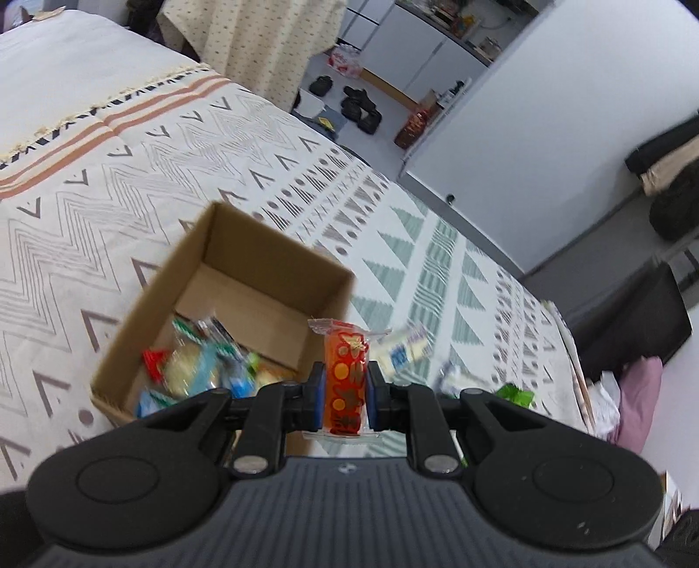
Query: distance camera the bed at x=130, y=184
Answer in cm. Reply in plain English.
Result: The camera sees the bed at x=130, y=184 at a depth of 34 cm.
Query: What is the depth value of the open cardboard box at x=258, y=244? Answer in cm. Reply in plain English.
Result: The camera sees the open cardboard box at x=258, y=244 at a depth of 30 cm.
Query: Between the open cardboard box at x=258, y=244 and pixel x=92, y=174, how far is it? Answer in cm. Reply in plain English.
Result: The straight-line distance between pixel x=92, y=174 and the open cardboard box at x=258, y=244 is 28 cm.
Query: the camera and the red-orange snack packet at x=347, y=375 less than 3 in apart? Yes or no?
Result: no
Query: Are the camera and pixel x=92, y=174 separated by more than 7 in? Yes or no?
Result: yes
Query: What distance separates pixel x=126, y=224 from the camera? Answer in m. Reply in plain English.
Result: Pixel x=126, y=224 lies at roughly 0.31 m from the camera.
